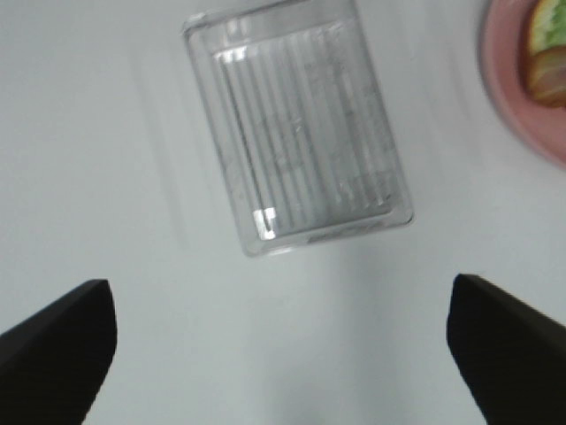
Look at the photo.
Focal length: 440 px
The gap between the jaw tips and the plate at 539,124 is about 315 mm.
